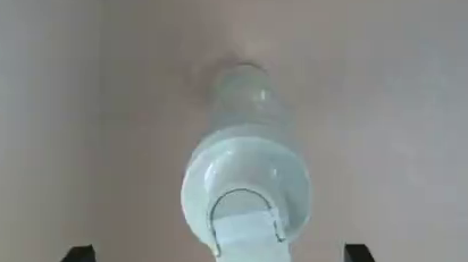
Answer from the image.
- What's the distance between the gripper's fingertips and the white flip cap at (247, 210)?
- The gap is 19 millimetres.
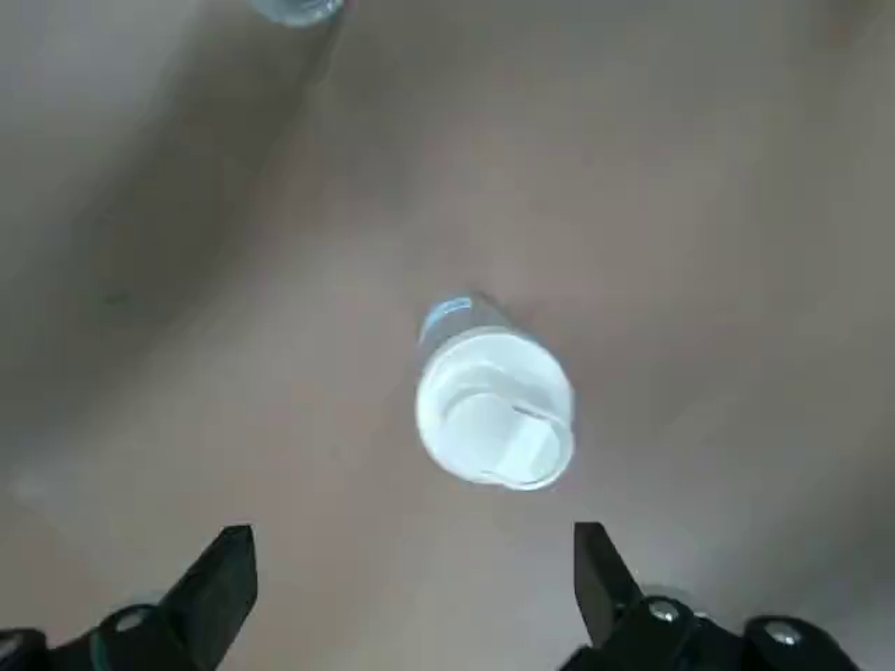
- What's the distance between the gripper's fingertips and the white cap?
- The gap is 51 millimetres.
